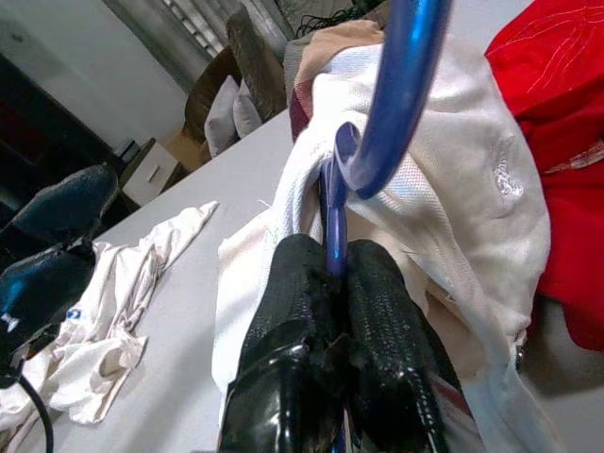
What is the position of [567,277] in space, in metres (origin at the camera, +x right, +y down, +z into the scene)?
(0.156, 0.031, 0.224)

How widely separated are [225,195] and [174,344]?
1.030 ft

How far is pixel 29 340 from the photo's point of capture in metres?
0.180

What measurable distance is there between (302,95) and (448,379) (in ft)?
0.476

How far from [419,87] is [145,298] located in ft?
2.193

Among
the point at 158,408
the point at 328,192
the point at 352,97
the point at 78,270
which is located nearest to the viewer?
the point at 328,192

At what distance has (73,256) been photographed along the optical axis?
17.8 cm

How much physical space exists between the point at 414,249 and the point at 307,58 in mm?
114

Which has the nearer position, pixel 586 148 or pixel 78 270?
pixel 78 270

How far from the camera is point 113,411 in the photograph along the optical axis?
0.494 m

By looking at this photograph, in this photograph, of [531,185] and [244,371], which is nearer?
[244,371]

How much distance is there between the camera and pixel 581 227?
24.0cm

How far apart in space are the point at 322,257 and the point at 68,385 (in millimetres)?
605

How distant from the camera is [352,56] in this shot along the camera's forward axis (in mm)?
167

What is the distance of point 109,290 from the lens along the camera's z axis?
0.625 m

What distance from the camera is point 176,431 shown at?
39.5cm

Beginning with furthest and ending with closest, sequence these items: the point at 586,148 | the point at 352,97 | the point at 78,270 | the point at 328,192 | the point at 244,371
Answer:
the point at 586,148 > the point at 78,270 > the point at 352,97 > the point at 328,192 > the point at 244,371

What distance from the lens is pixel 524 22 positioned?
350 millimetres

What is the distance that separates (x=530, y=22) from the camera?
1.122ft

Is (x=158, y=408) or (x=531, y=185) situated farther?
(x=158, y=408)

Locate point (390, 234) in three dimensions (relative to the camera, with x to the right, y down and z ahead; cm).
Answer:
(2.6, 0.3, 11.3)

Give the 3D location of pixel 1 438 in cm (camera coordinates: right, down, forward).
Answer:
(-46.2, 32.6, 58.5)

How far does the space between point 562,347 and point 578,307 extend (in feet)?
0.100
